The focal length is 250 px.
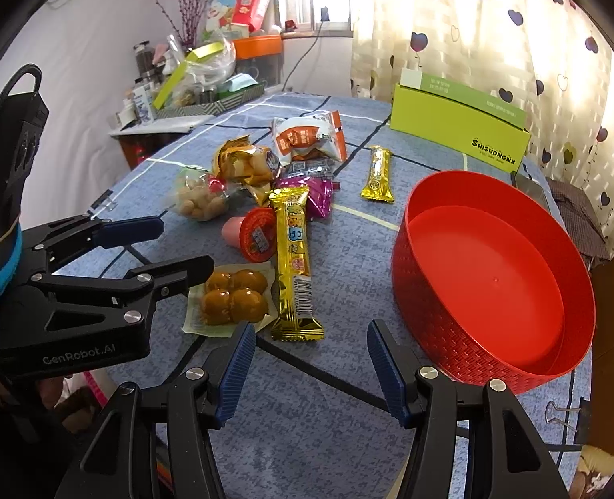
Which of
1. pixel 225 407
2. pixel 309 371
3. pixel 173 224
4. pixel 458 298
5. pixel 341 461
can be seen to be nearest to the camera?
pixel 225 407

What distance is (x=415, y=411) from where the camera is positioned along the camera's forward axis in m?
0.059

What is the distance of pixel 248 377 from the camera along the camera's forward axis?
0.480 ft

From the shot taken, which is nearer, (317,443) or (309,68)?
(317,443)

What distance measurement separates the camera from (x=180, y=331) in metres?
0.169

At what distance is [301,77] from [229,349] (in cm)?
98.2

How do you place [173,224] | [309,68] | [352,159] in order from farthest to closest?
[309,68] > [352,159] > [173,224]

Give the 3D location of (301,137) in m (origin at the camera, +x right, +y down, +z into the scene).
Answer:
(-0.006, -0.131, 0.268)

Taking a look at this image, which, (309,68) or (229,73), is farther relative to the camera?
(309,68)

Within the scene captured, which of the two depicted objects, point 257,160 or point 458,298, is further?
point 257,160

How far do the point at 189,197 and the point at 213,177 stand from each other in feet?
0.101

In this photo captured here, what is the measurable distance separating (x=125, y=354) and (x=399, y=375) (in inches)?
3.99

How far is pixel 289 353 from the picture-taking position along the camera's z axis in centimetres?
15.8

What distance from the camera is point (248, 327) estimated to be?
0.106 m

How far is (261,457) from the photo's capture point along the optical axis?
10.9 cm

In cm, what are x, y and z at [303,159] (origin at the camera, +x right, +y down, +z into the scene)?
(-0.5, -10.9, 28.5)

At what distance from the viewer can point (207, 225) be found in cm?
25.0

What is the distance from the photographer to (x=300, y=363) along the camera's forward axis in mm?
153

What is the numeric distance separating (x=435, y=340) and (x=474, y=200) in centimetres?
19.0

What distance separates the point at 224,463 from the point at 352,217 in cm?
24.0

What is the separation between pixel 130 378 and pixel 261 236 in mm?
164

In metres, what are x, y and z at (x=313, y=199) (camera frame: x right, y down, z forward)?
(0.005, -0.046, 0.224)

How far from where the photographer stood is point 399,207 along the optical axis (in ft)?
0.839
